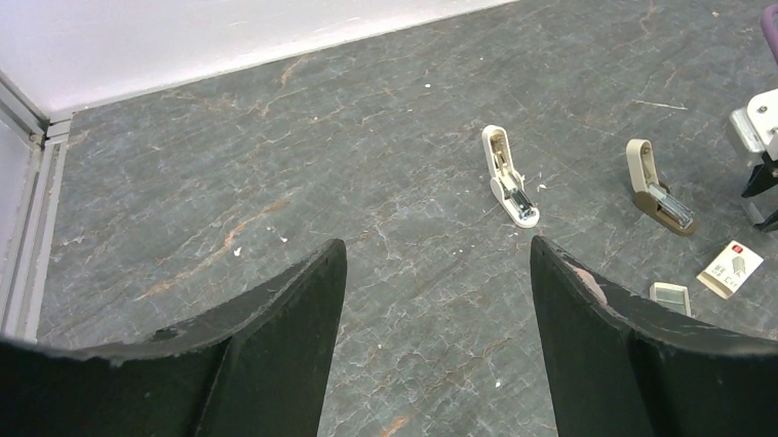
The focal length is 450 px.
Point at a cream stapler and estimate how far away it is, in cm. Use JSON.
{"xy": [506, 180], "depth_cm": 47.5}
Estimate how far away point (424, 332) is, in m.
0.397
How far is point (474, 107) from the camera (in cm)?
58.3
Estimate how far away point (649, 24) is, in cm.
69.8
